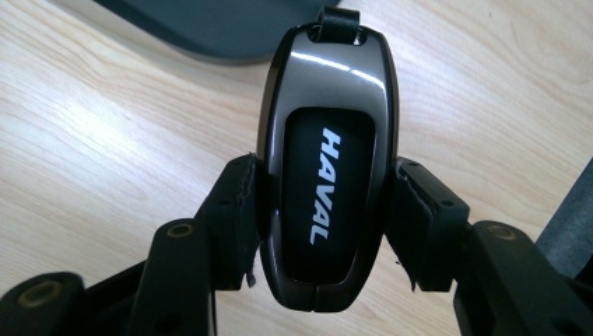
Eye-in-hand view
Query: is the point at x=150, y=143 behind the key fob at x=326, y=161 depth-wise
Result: yes
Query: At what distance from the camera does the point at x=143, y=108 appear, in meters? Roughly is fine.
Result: 0.19m
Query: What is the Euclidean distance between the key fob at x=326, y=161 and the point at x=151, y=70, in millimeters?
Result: 159mm
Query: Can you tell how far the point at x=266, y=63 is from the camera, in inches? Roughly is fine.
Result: 8in
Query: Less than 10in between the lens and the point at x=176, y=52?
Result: yes
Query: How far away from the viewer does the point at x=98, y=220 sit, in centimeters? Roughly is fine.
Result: 20cm
